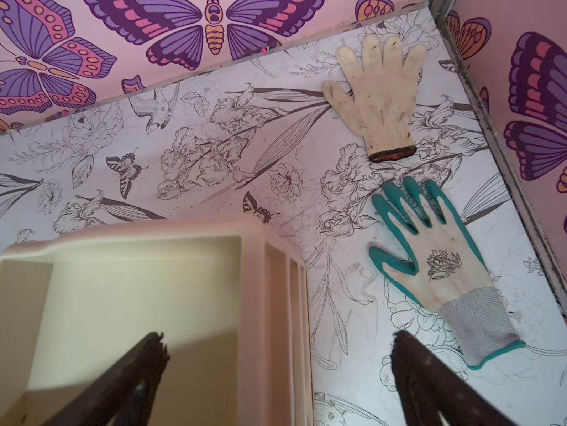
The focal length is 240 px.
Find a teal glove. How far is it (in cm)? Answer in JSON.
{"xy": [443, 278], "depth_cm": 30.2}
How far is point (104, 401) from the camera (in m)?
0.065
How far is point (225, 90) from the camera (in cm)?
45.0
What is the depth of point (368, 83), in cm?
39.6
